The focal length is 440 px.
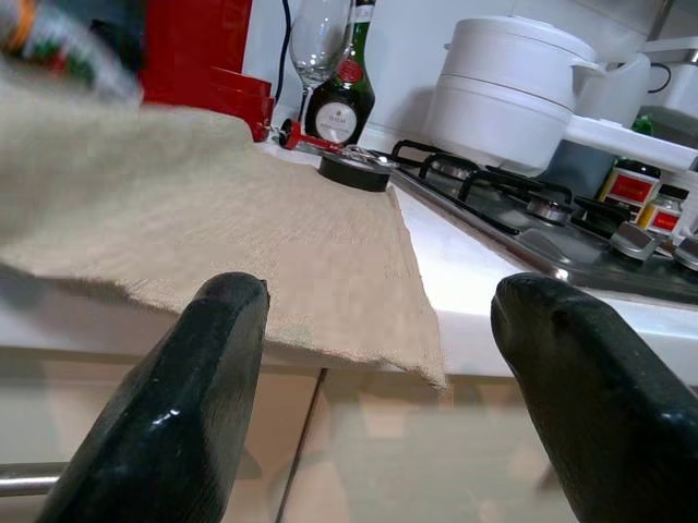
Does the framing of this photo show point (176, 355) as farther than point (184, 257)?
No

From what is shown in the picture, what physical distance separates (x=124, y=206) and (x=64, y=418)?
93 mm

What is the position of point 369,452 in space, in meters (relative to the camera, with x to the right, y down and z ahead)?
(0.012, 0.111, 0.248)

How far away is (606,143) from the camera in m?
0.61

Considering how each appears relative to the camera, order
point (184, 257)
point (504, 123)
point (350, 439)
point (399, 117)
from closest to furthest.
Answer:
point (184, 257) < point (350, 439) < point (504, 123) < point (399, 117)

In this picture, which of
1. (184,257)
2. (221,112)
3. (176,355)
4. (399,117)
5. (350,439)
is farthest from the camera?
(399,117)

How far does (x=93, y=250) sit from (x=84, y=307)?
21 mm

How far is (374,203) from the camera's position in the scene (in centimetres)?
38.1

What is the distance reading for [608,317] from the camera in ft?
0.24

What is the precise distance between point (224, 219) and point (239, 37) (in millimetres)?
343

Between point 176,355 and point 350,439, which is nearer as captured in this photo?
point 176,355

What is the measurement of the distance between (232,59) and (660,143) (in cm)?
56.2

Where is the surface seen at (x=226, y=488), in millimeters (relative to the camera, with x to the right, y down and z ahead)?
(-19, 37, 70)

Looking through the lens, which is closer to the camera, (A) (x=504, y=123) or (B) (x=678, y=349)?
(B) (x=678, y=349)

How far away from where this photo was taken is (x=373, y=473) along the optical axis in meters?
0.26

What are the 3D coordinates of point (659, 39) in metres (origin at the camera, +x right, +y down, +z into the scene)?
(0.611, -0.423, 0.859)

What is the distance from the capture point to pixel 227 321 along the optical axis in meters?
0.07

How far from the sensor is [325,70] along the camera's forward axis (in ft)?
1.94

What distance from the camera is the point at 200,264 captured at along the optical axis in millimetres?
174

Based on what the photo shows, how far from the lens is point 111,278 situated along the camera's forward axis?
0.476 ft

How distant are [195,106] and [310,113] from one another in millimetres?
185

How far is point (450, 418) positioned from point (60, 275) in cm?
20.9

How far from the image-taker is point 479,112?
0.57m
